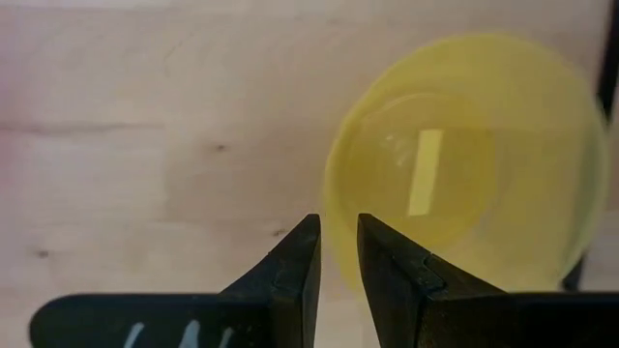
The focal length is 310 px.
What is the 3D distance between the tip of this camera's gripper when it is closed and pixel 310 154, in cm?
5.2

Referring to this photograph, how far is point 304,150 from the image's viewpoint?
0.492ft

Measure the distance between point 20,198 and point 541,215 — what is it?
10.38 inches

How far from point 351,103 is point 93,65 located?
0.113 metres

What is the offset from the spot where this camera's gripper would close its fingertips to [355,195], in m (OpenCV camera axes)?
(0.011, -0.010, 0.047)

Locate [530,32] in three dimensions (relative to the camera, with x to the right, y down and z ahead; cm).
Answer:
(11.0, -7.4, 15.7)

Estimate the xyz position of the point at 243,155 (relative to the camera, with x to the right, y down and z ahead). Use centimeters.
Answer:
(-3.2, -1.1, 14.7)

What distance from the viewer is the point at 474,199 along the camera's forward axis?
16.6 centimetres

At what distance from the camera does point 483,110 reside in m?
0.156

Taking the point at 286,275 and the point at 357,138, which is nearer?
the point at 286,275

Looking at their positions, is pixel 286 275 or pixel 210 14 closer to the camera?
pixel 286 275

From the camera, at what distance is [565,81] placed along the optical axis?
16.4 cm

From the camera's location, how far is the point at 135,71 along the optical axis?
13.4 cm

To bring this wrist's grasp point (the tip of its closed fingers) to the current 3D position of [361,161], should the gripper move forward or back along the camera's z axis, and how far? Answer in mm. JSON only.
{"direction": "forward", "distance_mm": 45}

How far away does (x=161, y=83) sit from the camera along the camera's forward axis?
13.6cm

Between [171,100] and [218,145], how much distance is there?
0.028 meters

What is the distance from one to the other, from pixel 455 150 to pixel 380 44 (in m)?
0.065

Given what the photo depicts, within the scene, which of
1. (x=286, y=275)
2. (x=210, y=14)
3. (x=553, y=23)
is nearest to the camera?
(x=286, y=275)

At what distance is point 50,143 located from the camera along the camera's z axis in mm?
134

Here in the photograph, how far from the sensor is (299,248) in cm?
7.7

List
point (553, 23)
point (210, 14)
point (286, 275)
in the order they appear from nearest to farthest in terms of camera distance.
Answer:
1. point (286, 275)
2. point (210, 14)
3. point (553, 23)

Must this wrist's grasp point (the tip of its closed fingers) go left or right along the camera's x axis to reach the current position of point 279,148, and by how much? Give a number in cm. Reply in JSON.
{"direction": "left", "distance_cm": 2.6}

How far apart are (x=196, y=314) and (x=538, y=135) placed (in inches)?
7.56

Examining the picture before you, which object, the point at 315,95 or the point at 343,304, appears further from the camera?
the point at 343,304

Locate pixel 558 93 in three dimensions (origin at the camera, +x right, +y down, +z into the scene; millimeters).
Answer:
(131, -45, 165)

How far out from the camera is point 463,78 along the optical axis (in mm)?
147

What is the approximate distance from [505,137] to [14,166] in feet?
0.755
